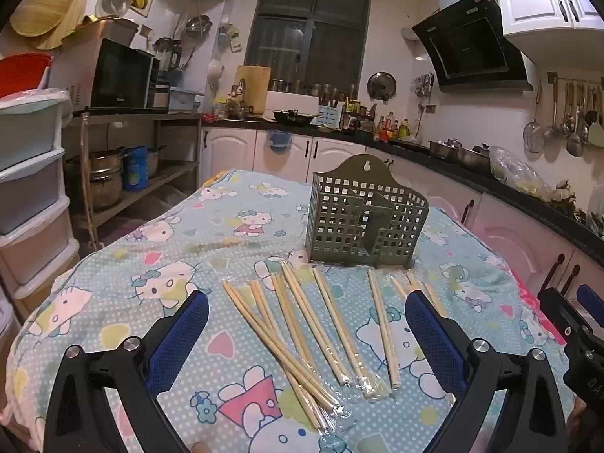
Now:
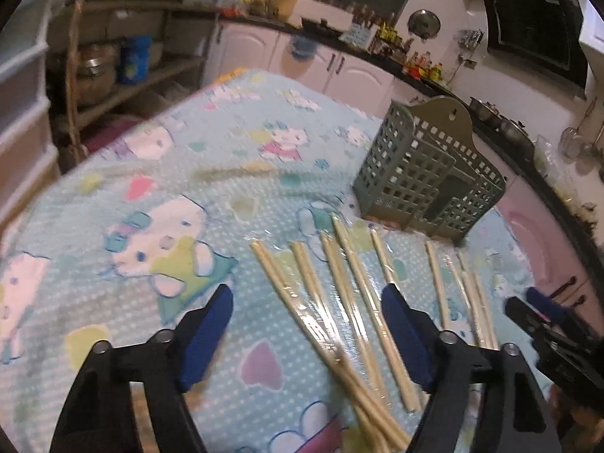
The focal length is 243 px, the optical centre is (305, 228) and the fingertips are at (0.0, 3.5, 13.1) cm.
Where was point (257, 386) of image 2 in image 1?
[217, 354]
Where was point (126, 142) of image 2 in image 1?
[140, 231]
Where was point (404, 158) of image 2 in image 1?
[322, 210]
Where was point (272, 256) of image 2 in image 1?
[235, 289]
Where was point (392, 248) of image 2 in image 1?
[331, 278]
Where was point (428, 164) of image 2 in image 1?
[342, 209]
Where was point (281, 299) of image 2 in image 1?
[238, 310]
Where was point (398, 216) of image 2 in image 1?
[338, 255]
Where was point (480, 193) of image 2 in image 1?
[405, 218]
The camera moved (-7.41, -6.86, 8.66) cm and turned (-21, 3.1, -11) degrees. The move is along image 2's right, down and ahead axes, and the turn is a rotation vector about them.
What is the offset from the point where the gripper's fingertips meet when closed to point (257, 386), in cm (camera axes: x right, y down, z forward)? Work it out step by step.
Same point in image 1: (217, 354)
Lens distortion: large, but it mostly cancels out here
With the camera's turn undone = (217, 354) rotated by (21, -3.1, 11) degrees = (198, 239)
Shift in y = 239 − 386 = -147 px
Pixels from centre = 239 − 228 = 11 px
Depth = (focal length × move down − pixels from centre × move ahead) ÷ shift = (243 × (-6.86) − 11 × 8.66) ÷ (-147) = (-1666.98 − 95.26) ÷ (-147) = -1762.24 ÷ (-147) = 12.0 cm
Right of the camera ≈ -2.8 cm
Down from the camera ≈ 9.4 cm
From the fingertips = (right, down, depth) − fingertips = (-2.8, 9.4, 12.0) − (0.0, 3.5, 13.1) = (-2.8, 5.9, -1.1) cm
Is that point where the fingertips would close? no
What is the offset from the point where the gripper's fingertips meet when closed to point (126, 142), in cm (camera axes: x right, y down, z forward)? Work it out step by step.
Same point in image 1: (140, 231)
Lens distortion: too large to triangulate
Depth ≈ 20.0 cm
Right of the camera ≈ -19.7 cm
Down from the camera ≈ -9.4 cm
From the fingertips = (right, down, depth) − fingertips = (-19.7, -9.4, 20.0) − (0.0, 3.5, 13.1) = (-19.7, -12.9, 6.9) cm
Is that point where the fingertips would close? no
